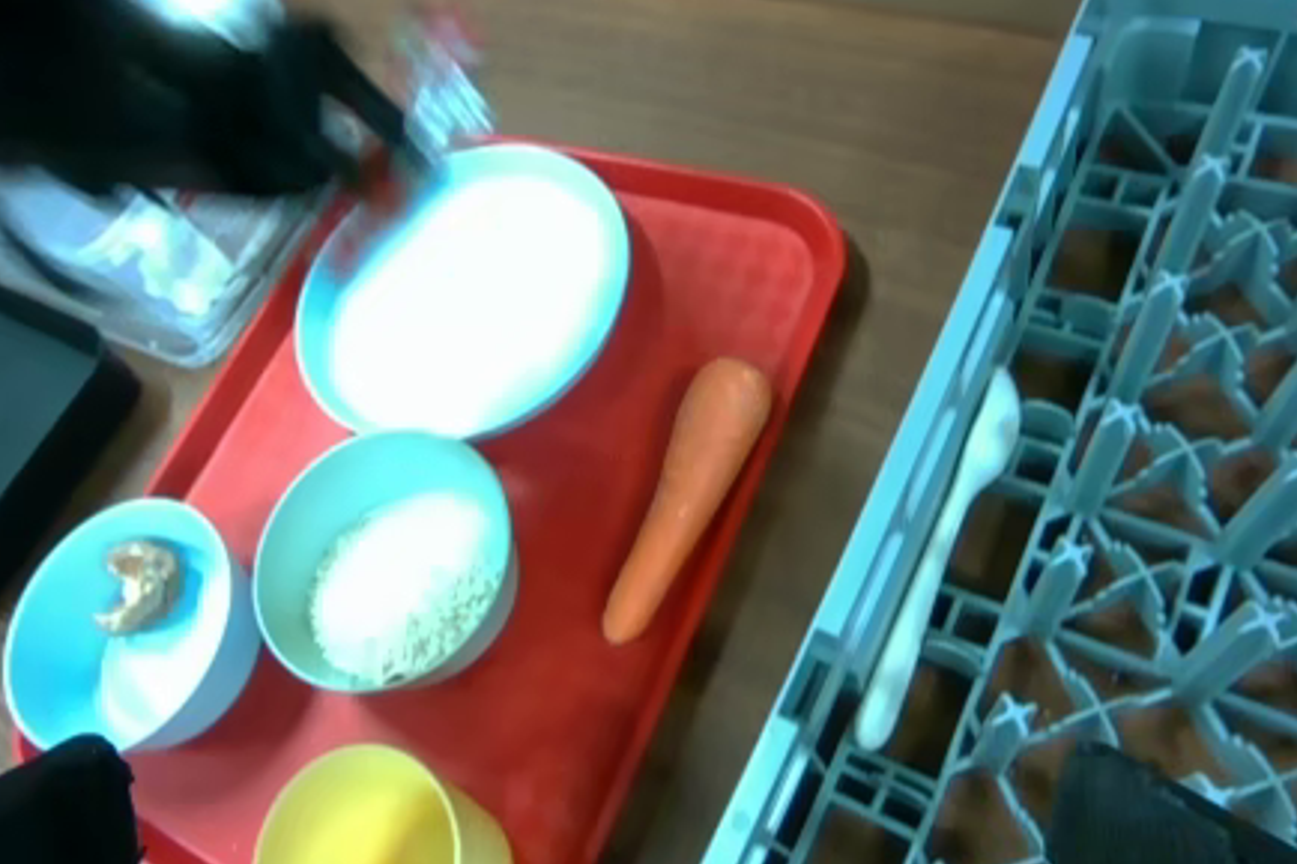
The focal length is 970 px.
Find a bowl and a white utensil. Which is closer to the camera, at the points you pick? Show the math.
Bowl: pixel (141, 689), depth ≈ 46.0 cm
White utensil: pixel (999, 417), depth ≈ 37.1 cm
Compare the depths: 37.1 < 46.0
Closer to the camera: white utensil
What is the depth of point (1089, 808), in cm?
8.8
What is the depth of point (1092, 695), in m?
0.340
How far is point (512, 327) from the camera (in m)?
0.498
